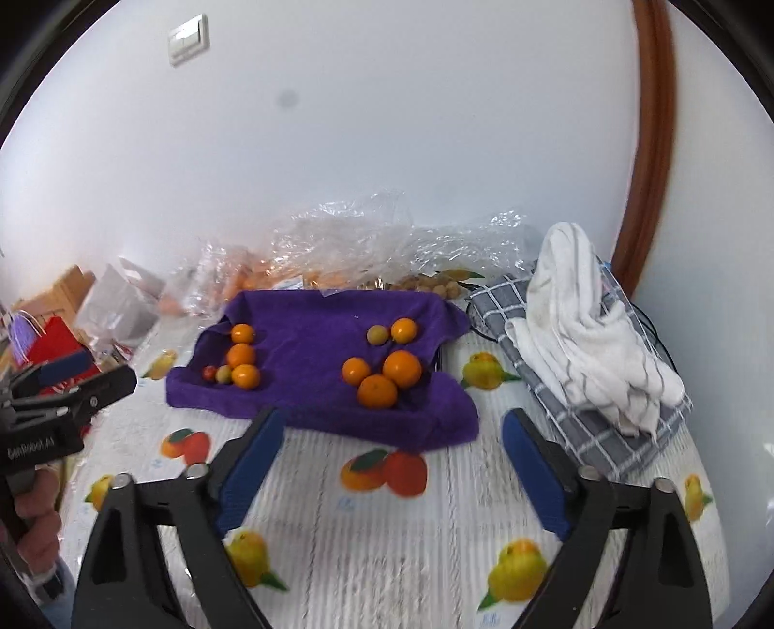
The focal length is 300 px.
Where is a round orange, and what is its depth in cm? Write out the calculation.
Location: (401, 366)
Opposite edges: (388, 356), (418, 380)
Apparent size = √((418 - 388)² + (380 - 356)²) = 38 px
Real size ≈ 4.1 cm
Depth = focal length × real size / apparent size = 300 × 4.1 / 38 = 32.4 cm
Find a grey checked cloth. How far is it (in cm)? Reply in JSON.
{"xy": [584, 433], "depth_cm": 24.4}
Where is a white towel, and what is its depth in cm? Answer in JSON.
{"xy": [592, 359], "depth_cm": 26.5}
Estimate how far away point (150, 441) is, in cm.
27.6
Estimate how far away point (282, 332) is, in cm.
42.2
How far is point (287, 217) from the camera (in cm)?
48.1
